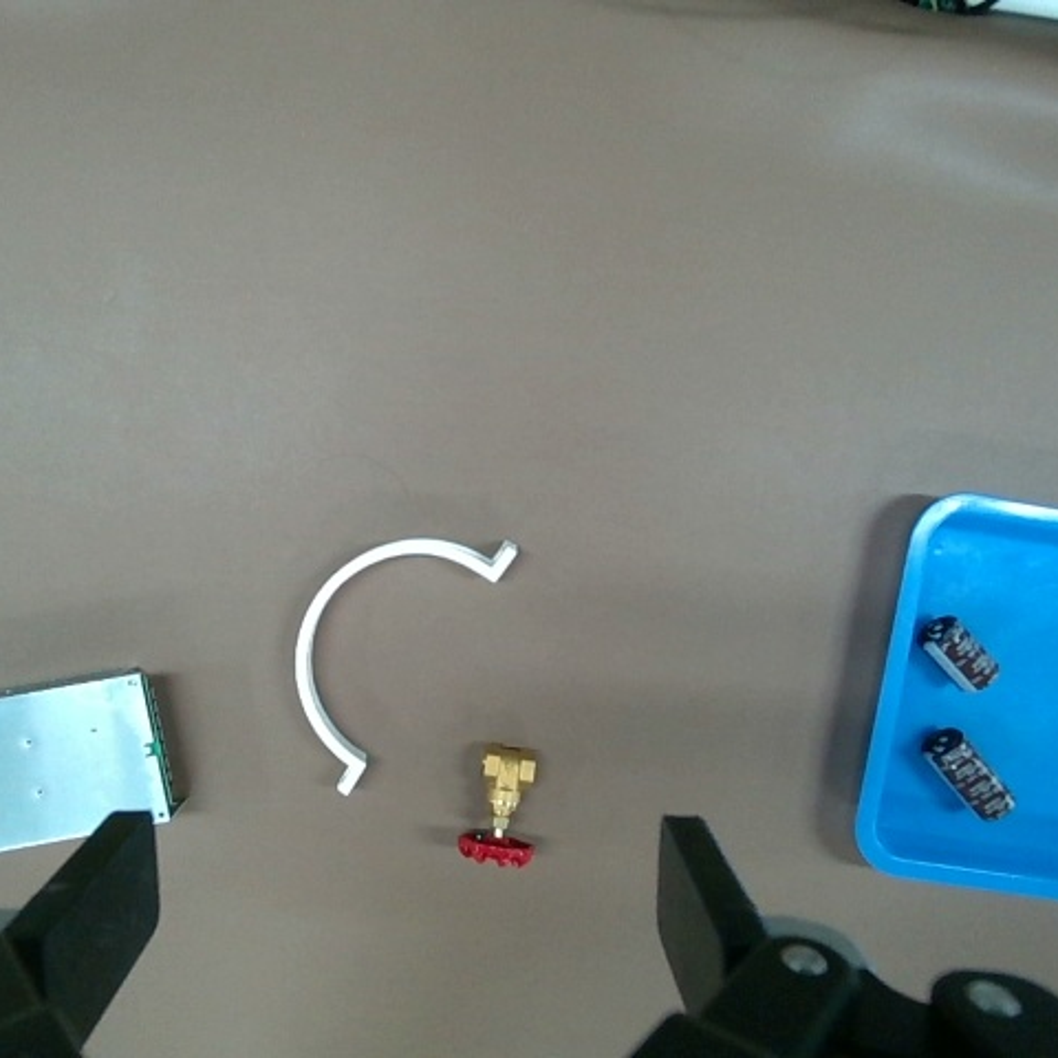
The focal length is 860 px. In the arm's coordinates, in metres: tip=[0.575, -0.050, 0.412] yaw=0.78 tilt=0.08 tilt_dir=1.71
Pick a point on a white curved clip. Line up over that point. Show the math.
White curved clip: at (406, 549)
Going straight down, the gripper lands at: (420, 614)
Error right in the picture ≈ -0.008 m
Error up in the picture ≈ 0.045 m
Picture right, in the arm's axes = (cos(yaw), sin(yaw)) = (cos(0.78), sin(0.78)) = (0.711, 0.703)
Picture up, in the arm's axes = (-sin(yaw), cos(yaw)) = (-0.703, 0.711)
Move = error right × picture right + error up × picture up = -0.008 × (0.711, 0.703) + 0.045 × (-0.703, 0.711) = (-0.037, 0.026) m
Goal = tip + move = (0.575, -0.050) + (-0.037, 0.026) = (0.538, -0.024) m
Distance to move = √((-0.037)² + 0.026²) = 0.045 m
Lined up before the move (within 0.02 m)? 0.045 ≥ 0.02, so no
